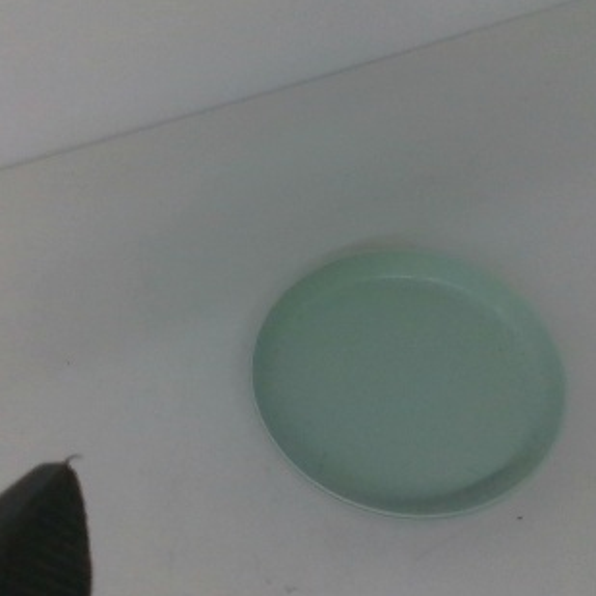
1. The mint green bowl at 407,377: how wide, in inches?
Around 7.4 in
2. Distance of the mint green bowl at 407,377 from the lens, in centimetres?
Around 53.3 cm
